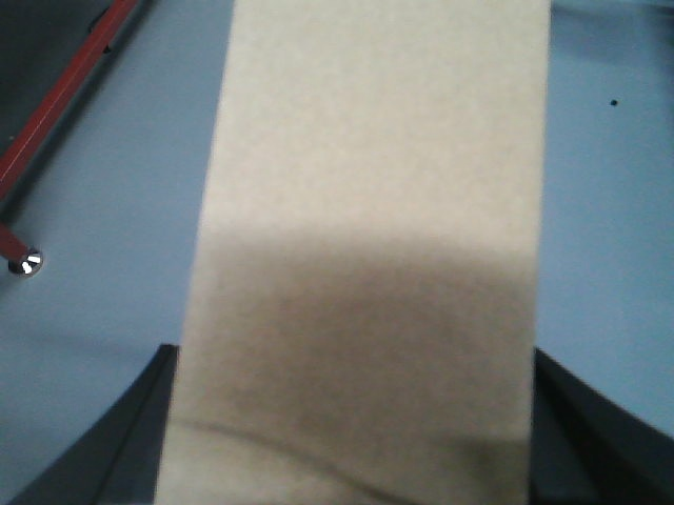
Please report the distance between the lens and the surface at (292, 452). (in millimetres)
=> 84mm
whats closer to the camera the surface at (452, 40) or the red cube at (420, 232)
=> no red cube in view
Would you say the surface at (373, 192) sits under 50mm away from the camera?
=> no
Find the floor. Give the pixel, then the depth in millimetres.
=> (105, 211), 1121mm
